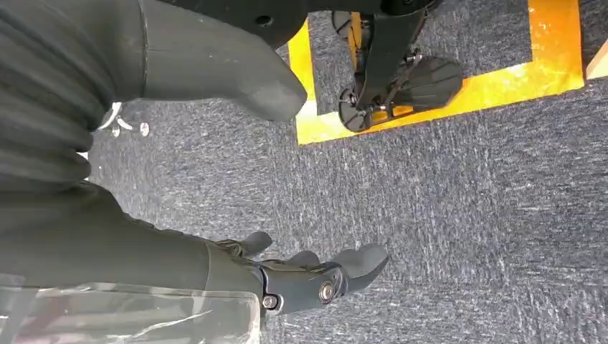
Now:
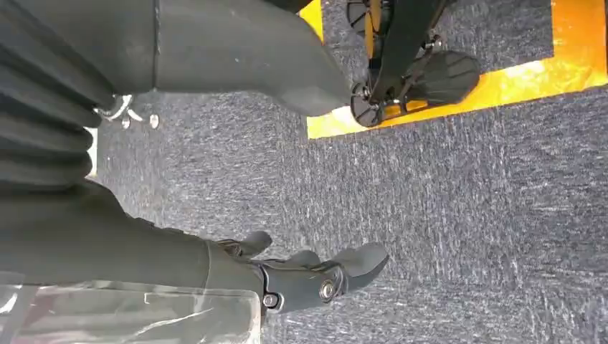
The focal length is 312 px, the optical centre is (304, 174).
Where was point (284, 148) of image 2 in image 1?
[275, 154]
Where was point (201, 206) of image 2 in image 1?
[195, 213]
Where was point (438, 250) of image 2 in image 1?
[428, 251]
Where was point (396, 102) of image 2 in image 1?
[383, 108]
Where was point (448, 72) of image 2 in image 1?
[432, 77]
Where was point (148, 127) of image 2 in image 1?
[138, 135]
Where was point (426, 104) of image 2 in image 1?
[412, 110]
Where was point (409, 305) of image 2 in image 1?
[402, 305]
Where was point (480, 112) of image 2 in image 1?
[464, 116]
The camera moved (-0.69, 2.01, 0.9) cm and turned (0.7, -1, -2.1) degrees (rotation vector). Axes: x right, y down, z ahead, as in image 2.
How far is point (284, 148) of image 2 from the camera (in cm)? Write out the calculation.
In image 1: (275, 154)
Lens distortion: small
Corrected for the turn = (275, 154) rotated by (-0.7, 1, 2.1) degrees = (281, 157)
Shift in y = 157 - 148 = 9 px, too small to triangulate
Estimated depth ≈ 72.3 cm
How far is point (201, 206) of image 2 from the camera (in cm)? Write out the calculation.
In image 1: (195, 213)
Lens distortion: small
Corrected for the turn = (195, 213) rotated by (-0.7, 1, 2.1) degrees = (199, 213)
Shift in y = 213 - 206 = 7 px, too small to triangulate
Estimated depth ≈ 87.8 cm
